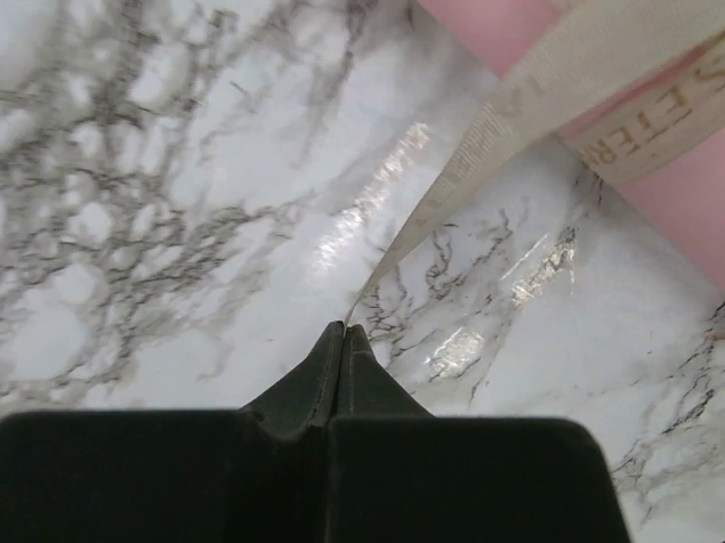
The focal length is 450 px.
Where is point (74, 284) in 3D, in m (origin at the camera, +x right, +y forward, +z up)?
(-0.172, 0.265, -0.008)

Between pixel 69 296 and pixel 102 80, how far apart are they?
0.128 m

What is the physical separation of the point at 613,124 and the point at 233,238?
0.579 ft

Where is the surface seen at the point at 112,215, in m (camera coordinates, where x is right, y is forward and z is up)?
(-0.138, 0.246, 0.031)

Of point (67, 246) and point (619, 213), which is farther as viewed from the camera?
point (67, 246)

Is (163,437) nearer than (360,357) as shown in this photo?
Yes

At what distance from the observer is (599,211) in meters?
0.191

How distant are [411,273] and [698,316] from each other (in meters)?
0.128

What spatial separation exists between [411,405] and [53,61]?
25.8 cm

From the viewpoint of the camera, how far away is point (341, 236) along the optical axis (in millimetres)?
220

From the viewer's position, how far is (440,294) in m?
0.217

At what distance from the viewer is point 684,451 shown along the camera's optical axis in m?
0.212

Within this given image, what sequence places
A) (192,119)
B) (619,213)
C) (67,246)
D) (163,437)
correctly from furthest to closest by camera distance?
(67,246), (192,119), (619,213), (163,437)

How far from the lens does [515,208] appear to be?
0.198m

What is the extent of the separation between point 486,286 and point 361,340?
10.4 cm

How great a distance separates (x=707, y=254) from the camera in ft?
0.509

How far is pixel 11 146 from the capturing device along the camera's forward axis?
248 mm

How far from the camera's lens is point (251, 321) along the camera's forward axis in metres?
0.245

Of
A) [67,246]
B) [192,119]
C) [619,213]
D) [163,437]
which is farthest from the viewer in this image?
[67,246]

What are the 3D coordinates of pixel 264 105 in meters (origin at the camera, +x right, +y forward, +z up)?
(-0.046, 0.211, 0.078)

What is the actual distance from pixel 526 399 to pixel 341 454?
21.4 centimetres

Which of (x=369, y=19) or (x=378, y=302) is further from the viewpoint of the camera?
(x=378, y=302)

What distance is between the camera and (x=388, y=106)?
7.81 inches
